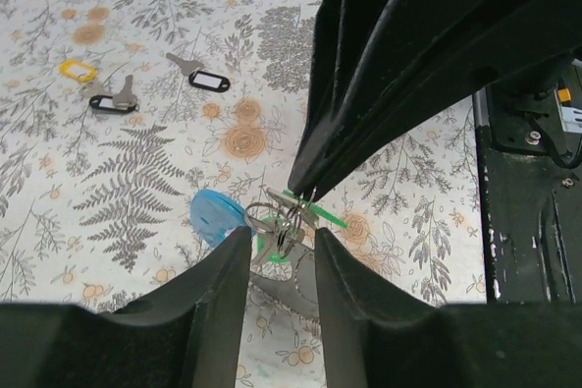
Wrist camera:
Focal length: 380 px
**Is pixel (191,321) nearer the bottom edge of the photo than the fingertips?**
yes

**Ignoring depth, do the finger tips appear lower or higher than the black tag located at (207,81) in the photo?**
lower

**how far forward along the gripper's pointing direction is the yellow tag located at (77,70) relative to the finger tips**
30.1 cm

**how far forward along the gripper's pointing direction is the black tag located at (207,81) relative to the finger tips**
28.2 cm

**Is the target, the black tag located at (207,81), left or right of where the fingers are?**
left

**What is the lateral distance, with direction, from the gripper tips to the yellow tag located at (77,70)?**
left: 24.1 cm

